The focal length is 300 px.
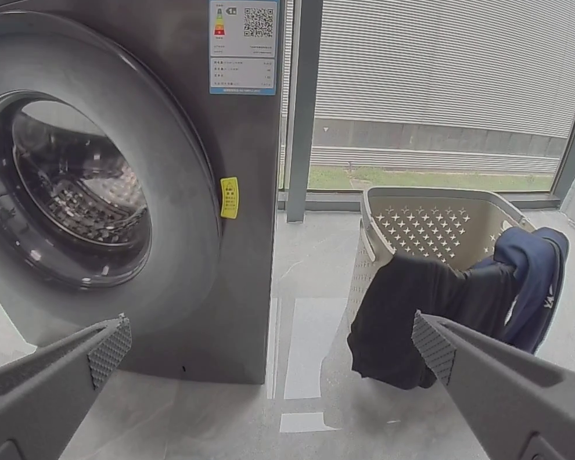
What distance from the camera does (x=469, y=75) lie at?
100.8cm

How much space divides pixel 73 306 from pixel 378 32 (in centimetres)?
116.3

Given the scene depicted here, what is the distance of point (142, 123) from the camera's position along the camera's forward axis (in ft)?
0.838

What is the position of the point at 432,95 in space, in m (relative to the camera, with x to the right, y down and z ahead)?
(0.584, -0.506, 1.052)

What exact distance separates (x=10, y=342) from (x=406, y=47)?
153.7 centimetres

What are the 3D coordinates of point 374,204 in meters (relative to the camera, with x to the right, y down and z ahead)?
(0.199, -0.054, 0.684)

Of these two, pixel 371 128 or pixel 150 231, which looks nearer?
pixel 150 231

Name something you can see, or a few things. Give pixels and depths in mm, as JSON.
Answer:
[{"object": "black garment", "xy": [416, 298], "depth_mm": 480}, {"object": "beige laundry basket", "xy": [435, 205], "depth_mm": 700}, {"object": "grey washing machine", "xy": [175, 72], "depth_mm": 256}, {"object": "dark blue garment", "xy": [535, 272], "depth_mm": 466}]

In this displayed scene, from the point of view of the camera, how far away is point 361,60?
960 millimetres

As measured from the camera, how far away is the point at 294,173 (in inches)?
40.56

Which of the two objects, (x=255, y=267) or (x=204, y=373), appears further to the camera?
(x=204, y=373)

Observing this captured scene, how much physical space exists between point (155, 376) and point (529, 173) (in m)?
1.780

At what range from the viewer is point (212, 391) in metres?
0.616

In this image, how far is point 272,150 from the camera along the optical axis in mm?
313

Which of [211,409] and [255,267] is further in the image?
[211,409]

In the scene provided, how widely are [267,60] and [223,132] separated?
86mm

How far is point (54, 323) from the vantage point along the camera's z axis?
0.514 meters

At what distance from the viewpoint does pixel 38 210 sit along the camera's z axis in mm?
436
